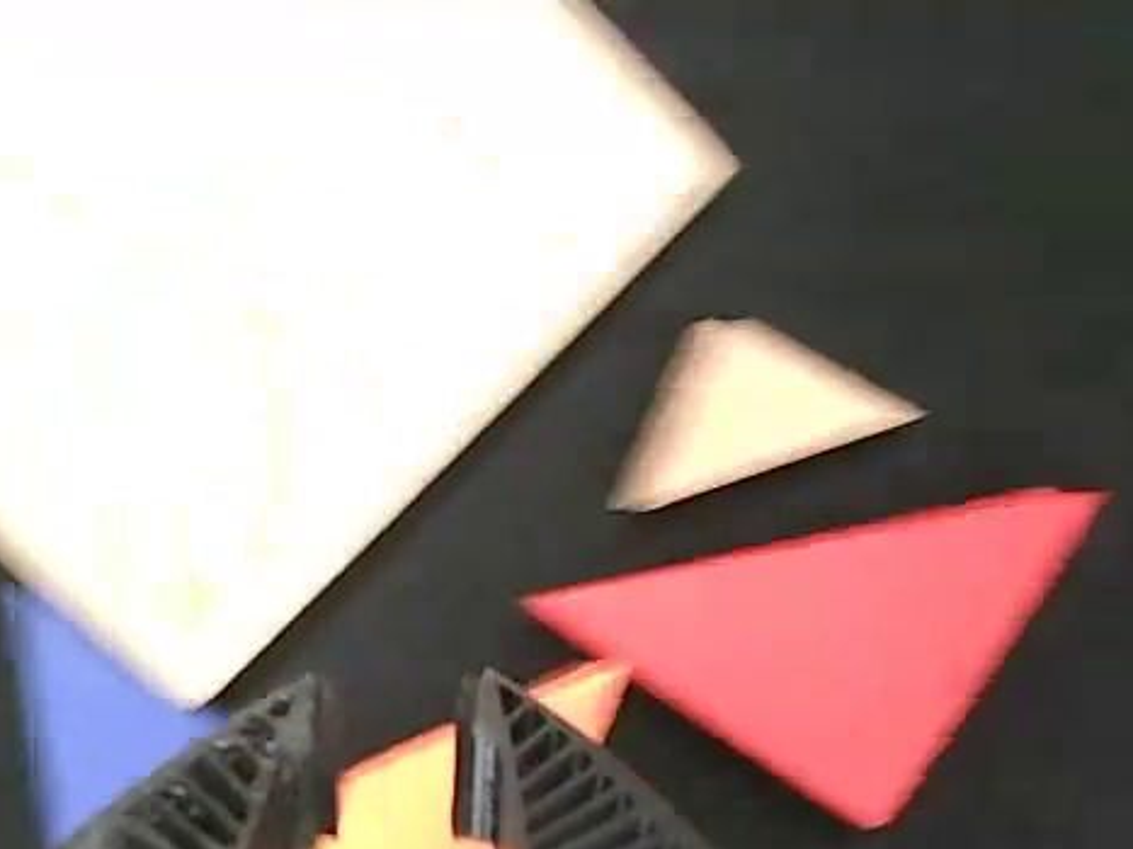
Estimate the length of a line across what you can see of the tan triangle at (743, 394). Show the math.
True size ≈ 2.6 cm
Endpoints: (718, 321), (769, 470)
Size in pixels = √((769 − 718)² + (470 − 321)²) = 157 px
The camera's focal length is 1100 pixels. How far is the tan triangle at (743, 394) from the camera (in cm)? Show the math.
Depth = focal length × true size ÷ size in pixels = 1100 × 2.6 ÷ 157 = 18.2 cm
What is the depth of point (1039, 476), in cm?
19.7
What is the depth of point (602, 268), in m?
0.18
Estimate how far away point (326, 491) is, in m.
0.17
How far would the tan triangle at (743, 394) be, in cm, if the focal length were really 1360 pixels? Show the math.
Depth = focal length × true size ÷ size in pixels = 1360 × 2.6 ÷ 157 = 22.5 cm
